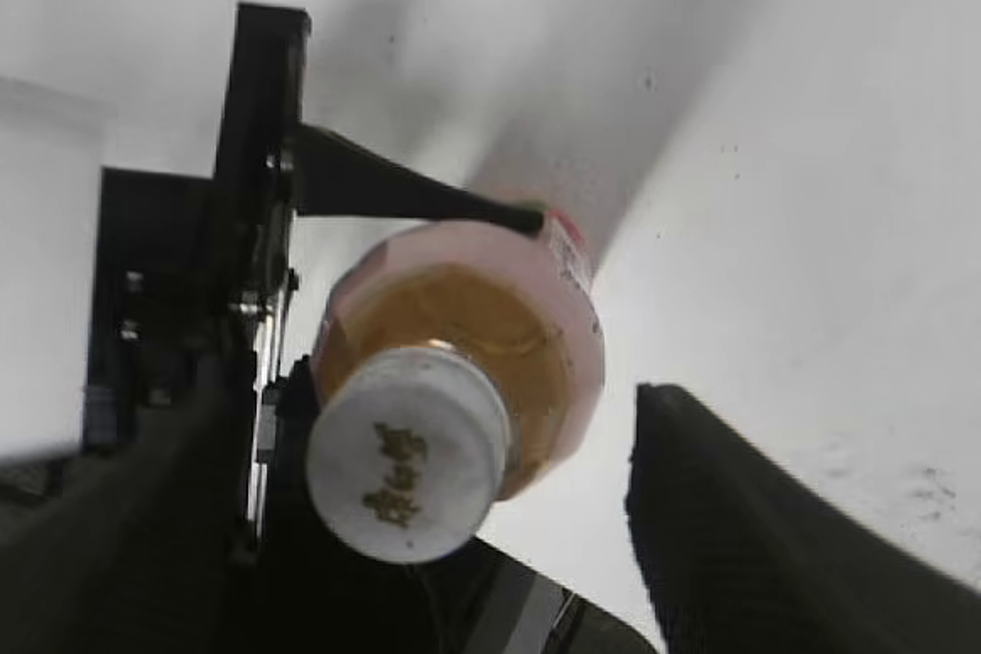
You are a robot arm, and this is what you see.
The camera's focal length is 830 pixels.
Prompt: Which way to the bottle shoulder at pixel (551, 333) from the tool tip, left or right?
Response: right

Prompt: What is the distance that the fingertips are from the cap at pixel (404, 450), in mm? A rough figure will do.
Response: 5

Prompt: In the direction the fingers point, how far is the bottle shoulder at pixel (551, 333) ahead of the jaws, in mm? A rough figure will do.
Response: 41

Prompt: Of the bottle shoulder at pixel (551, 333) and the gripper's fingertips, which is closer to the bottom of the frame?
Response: the gripper's fingertips

